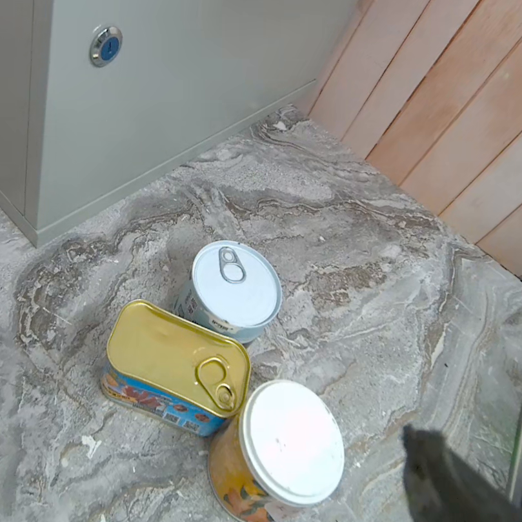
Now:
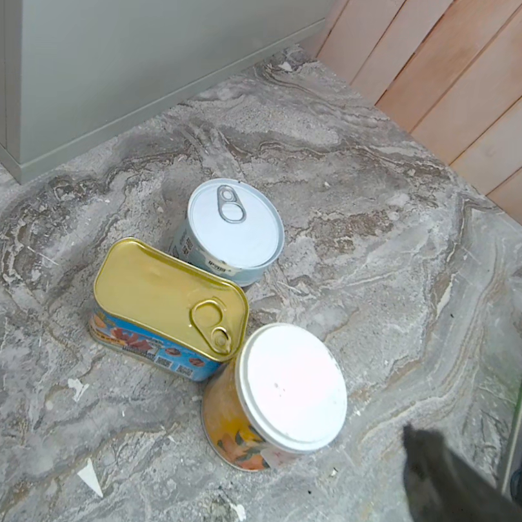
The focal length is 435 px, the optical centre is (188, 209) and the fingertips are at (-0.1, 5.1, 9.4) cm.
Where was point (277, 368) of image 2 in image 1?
[278, 423]
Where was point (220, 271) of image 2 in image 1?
[223, 329]
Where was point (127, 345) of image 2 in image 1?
[137, 402]
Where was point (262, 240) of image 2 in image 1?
[261, 298]
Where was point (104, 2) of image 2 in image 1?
[116, 91]
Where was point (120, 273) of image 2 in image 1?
[130, 334]
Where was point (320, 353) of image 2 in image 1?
[318, 408]
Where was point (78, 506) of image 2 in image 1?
out of view
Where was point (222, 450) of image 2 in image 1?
[229, 504]
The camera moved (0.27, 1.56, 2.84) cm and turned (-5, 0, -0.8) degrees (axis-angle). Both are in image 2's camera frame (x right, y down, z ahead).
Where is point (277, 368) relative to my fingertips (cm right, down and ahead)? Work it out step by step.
Same point in image 1: (278, 423)
Lens distortion: small, but non-square pixels can throw off triangulation
Estimated depth: about 24.6 cm
Right of the camera: about 5.0 cm
Down from the camera: about 8.4 cm
From the fingertips = (right, down, depth) - fingertips = (5.0, 8.4, 24.6) - (-0.1, 5.1, 9.4) = (5.1, 3.3, 15.2) cm
If I closed now, would that point be between the fingertips? no
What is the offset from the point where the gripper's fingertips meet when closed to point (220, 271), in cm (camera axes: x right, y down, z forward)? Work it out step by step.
Same point in image 1: (223, 329)
Lens distortion: small, but non-square pixels can throw off triangulation
Estimated depth: about 30.1 cm
Right of the camera: about 2.2 cm
Down from the camera: about 4.0 cm
From the fingertips = (right, down, depth) - fingertips = (2.2, 4.0, 30.1) - (-0.1, 5.1, 9.4) = (2.3, -1.1, 20.7) cm
If I closed now, would that point be between the fingertips? no
